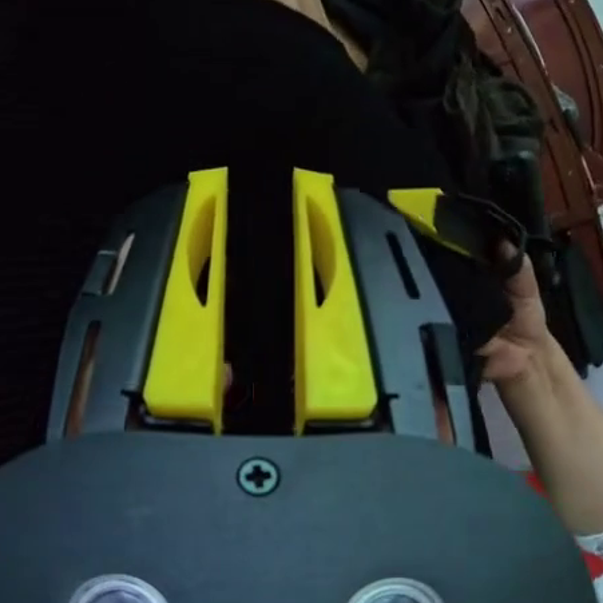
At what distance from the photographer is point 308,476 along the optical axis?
0.057 meters

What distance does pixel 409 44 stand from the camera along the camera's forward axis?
62.5 cm

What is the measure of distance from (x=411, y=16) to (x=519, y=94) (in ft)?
1.708

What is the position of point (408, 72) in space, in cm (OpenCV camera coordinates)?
(22.6, -43.5, 63.1)

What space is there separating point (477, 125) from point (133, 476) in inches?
33.64

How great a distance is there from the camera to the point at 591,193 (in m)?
1.325

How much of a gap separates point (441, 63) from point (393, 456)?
0.819 m

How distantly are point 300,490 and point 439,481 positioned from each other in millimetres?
22

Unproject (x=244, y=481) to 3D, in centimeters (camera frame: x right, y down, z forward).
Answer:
(-0.8, 2.9, 5.7)

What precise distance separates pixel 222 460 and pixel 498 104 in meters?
1.096

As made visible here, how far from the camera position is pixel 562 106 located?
130.3 cm

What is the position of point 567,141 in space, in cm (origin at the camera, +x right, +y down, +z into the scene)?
(119.3, -60.0, 131.5)

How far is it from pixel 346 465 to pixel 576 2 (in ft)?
7.586

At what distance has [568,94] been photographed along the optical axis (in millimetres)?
1347

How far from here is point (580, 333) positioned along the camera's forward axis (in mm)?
1158

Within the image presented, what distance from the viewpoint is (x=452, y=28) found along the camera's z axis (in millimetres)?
620

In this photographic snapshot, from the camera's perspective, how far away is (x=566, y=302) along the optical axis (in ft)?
3.857

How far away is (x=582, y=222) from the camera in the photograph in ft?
4.450
